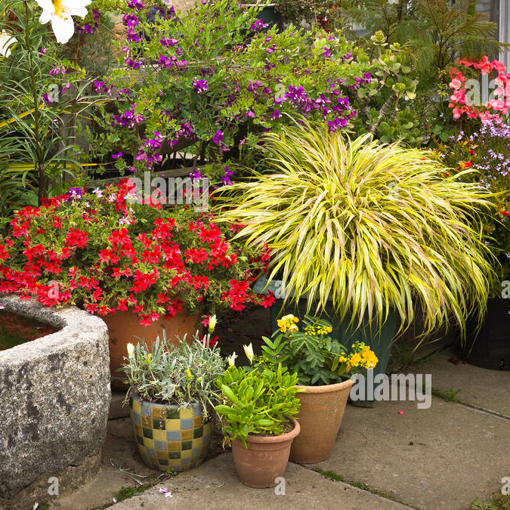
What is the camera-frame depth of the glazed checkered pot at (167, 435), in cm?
358.6
